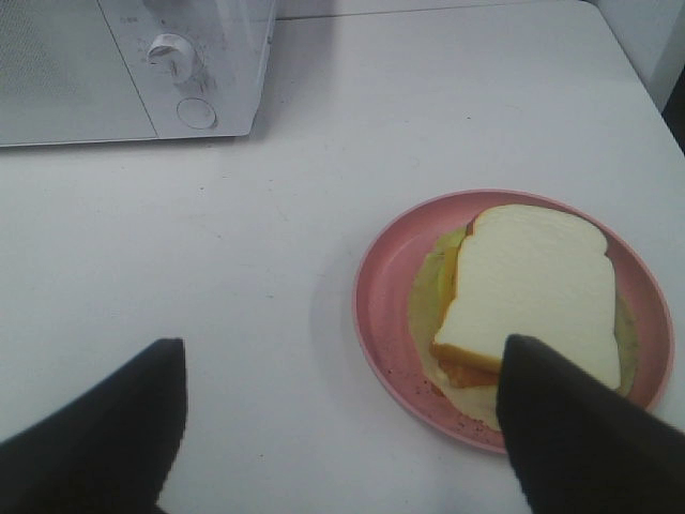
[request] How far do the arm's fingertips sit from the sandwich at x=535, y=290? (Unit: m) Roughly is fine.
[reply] 0.26 metres.
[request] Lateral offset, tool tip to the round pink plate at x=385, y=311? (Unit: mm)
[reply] 38 millimetres to the right.
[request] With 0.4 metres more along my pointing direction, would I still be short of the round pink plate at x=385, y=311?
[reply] No.
